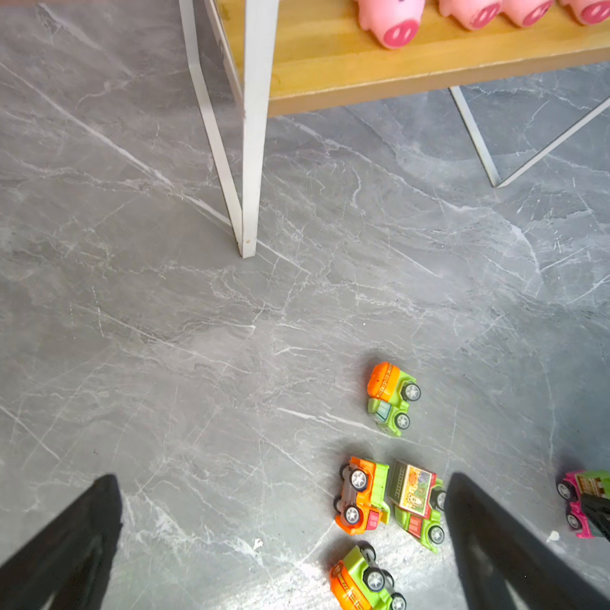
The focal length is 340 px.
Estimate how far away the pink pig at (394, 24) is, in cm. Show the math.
Actual size ~ 2.9 cm
Opposite edges: (359, 24), (419, 24)
Size in pixels = 419 - 359 = 60 px
Depth = focal length * actual size / size in pixels = 340 * 2.9 / 60 = 16.4 cm
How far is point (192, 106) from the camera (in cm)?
34.0
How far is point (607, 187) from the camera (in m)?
0.394
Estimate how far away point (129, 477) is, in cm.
25.3
